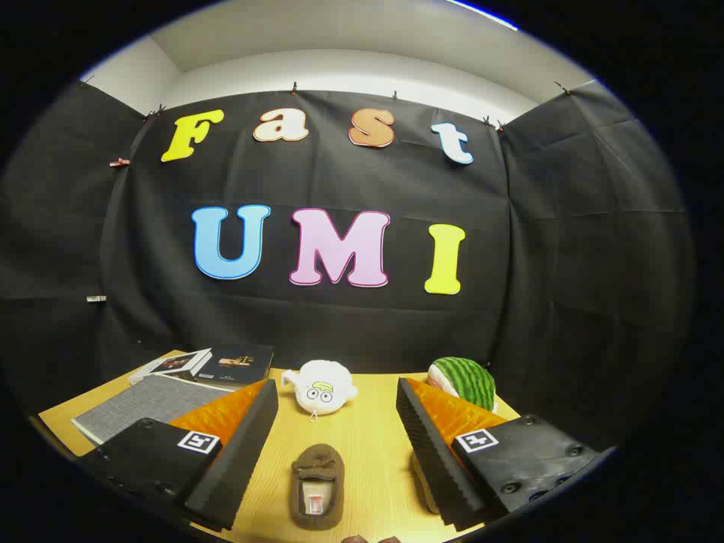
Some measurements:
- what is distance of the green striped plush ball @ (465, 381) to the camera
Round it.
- It's about 52 centimeters away.
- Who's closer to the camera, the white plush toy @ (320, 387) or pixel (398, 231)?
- the white plush toy @ (320, 387)
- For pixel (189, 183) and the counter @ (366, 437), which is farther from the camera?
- Pixel (189, 183).
